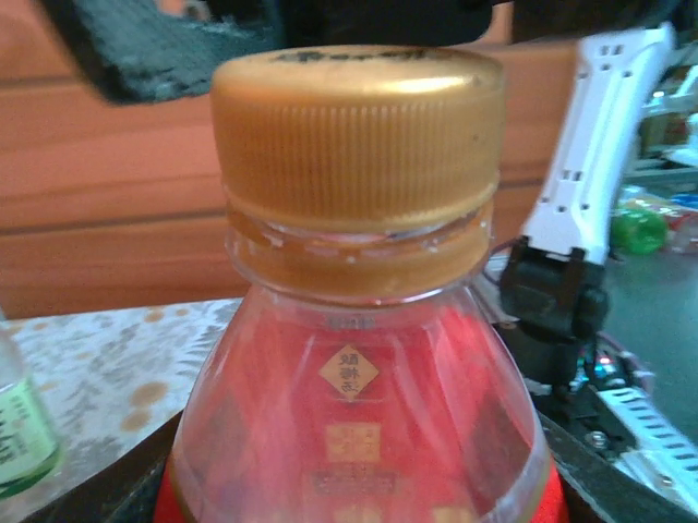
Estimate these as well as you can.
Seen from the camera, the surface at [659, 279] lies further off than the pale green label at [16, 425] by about 0.306 meters.
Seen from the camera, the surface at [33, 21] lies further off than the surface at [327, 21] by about 0.434 meters.
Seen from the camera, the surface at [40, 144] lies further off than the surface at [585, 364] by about 0.169 meters.
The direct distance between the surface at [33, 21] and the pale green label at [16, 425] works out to 0.507 meters.
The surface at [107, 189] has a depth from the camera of 0.625 meters.
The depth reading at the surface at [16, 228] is 0.640 meters.
